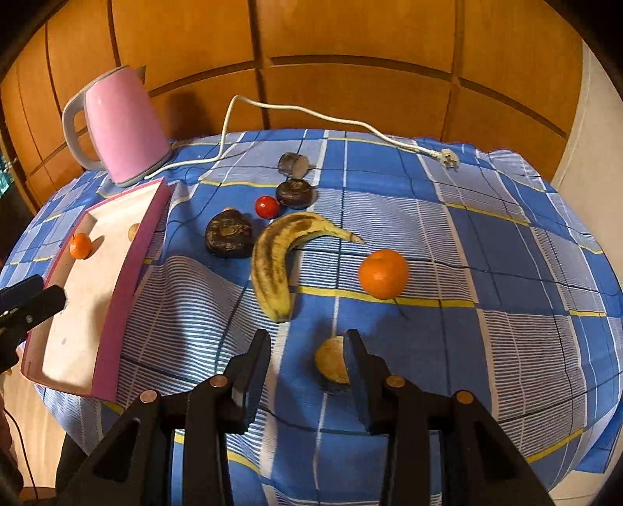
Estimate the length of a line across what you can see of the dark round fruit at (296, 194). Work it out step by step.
Physical span ≈ 4.4 cm
Edges: (276, 192), (314, 196)
Span in pixels = √((314 - 276)² + (196 - 192)²) = 38 px
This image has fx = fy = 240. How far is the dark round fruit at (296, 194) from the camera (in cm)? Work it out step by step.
Distance = focal length · physical span / span in pixels = 240 · 4.4 / 38 = 27.8 cm
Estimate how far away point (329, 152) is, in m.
0.35
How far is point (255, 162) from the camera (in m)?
0.35
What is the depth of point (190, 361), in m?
0.16
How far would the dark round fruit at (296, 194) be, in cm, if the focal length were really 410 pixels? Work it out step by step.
Distance = focal length · physical span / span in pixels = 410 · 4.4 / 38 = 47.5 cm
